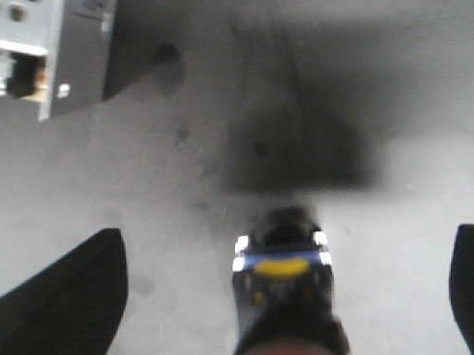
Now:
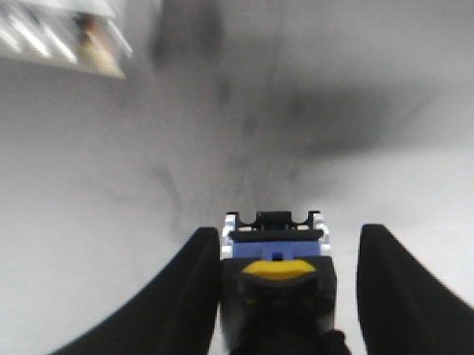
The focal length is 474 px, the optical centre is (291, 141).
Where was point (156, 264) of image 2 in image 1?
hidden
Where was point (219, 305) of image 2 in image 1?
on the gripper
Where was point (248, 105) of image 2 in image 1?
[211, 141]
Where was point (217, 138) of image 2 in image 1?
[174, 178]
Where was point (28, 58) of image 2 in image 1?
out of view
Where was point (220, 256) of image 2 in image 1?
on the gripper
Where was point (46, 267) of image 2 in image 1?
out of view
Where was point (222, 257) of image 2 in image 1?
on the gripper
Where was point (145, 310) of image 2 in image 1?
on the gripper
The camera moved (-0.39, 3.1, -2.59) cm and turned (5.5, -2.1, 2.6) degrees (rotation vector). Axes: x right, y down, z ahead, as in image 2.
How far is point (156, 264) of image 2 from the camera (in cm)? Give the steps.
Match in image 1: hidden, so can't triangulate
Estimated depth ≈ 19.3 cm
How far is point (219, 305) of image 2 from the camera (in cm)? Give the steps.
Match in image 1: it moves with the camera, so can't triangulate
Estimated depth ≈ 10.9 cm
